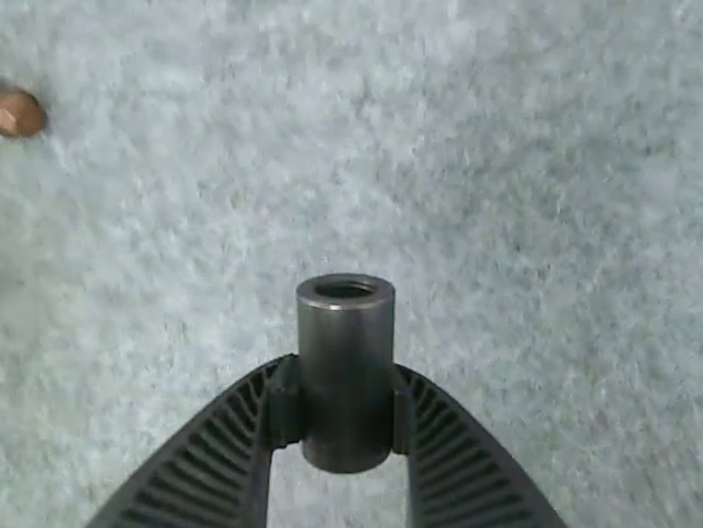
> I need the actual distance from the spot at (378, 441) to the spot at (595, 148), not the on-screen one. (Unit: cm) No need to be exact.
About 15 cm apart.
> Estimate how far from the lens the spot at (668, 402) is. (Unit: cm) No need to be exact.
Roughly 20 cm from the viewpoint.
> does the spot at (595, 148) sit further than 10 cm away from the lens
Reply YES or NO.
YES
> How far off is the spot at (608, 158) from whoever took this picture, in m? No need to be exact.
Estimated at 0.21 m.
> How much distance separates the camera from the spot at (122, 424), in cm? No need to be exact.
The camera is 24 cm from the spot at (122, 424).
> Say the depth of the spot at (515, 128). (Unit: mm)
It's roughly 218 mm from the lens.
